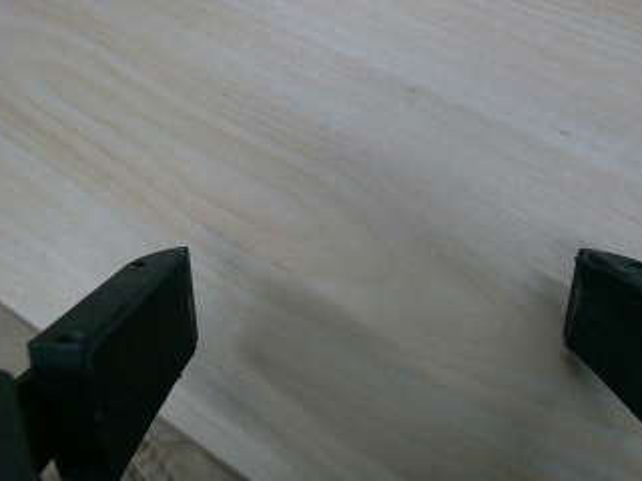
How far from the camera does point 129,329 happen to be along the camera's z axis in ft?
0.23

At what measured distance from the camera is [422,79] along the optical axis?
11.7cm

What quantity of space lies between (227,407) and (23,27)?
13.5cm

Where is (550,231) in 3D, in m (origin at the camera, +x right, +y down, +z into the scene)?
(0.057, -0.002, 0.104)

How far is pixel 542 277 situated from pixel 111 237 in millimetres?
114

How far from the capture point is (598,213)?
0.10 m

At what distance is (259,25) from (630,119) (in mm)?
104

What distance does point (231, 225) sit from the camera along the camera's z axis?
0.388 ft

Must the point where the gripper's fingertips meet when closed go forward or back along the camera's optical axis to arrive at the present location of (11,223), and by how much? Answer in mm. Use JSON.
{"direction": "forward", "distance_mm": 18}

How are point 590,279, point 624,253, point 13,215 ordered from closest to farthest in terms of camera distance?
point 590,279
point 624,253
point 13,215

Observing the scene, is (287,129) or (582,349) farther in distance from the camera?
(287,129)

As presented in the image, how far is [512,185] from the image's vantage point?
10.8 cm

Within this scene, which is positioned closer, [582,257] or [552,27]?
[582,257]

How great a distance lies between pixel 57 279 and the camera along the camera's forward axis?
124 millimetres

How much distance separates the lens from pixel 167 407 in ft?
0.37

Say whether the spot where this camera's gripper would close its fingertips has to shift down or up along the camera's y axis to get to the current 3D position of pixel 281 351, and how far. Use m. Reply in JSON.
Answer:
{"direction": "down", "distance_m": 0.019}

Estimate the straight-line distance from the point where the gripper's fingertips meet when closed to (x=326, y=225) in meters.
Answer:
0.02

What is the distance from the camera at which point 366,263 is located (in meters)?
0.11

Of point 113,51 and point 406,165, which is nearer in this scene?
point 406,165

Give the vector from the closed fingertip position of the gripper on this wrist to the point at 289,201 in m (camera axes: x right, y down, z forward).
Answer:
(-0.022, -0.019, 0.005)

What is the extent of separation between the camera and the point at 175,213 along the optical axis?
4.79 inches

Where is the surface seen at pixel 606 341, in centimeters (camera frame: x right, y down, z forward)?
(5.3, 1.9, 7.7)

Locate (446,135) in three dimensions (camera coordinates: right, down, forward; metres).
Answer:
(0.033, -0.028, 0.113)

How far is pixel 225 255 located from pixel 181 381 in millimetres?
34

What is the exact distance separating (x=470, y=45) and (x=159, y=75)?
0.09 m

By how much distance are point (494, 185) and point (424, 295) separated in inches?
1.31

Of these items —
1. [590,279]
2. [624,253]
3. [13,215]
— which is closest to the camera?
[590,279]
